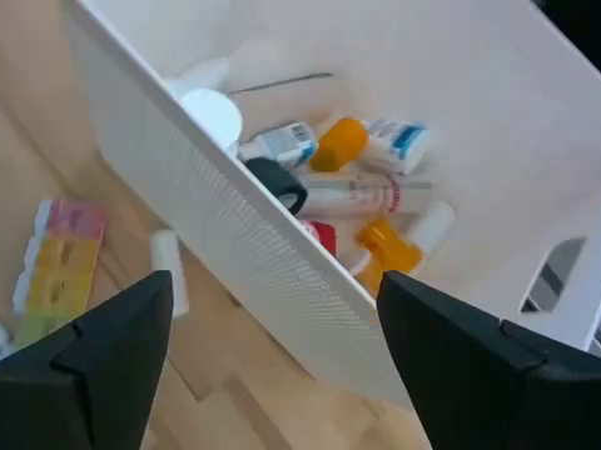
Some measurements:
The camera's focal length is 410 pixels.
in-plane offset from the gripper's centerline to the organiser near <467, 66>: Right: 0.197 m, then up: 0.060 m
distance from camera to the organiser near <467, 66>: 0.381 m
